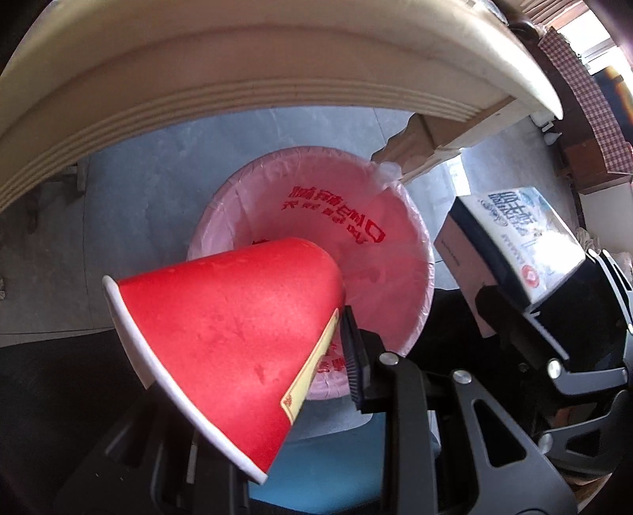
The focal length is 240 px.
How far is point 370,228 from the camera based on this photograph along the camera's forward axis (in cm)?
33.8

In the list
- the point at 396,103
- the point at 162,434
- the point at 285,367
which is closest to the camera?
the point at 162,434

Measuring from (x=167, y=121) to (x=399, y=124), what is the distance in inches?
27.25

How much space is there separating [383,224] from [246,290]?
26.3 cm

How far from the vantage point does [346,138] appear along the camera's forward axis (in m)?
0.570

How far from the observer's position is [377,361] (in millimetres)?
78

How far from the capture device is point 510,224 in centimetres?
9.0

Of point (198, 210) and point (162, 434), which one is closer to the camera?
point (162, 434)

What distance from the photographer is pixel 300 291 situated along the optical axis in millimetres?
90

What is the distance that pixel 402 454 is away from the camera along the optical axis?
39mm

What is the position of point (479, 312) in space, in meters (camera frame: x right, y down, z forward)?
(0.074, 0.026, 0.091)

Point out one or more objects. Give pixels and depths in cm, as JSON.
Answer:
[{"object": "red paper cup", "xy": [228, 349], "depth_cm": 6.4}, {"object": "bin", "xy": [411, 245], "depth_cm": 27.9}]

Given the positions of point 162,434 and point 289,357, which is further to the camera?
point 289,357

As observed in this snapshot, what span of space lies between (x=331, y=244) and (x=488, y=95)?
336 mm

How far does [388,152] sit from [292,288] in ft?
1.195

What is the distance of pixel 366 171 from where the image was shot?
25.4cm

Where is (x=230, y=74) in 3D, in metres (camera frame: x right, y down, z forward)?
(-0.041, -0.086, 0.088)

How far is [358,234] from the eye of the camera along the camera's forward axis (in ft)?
1.208
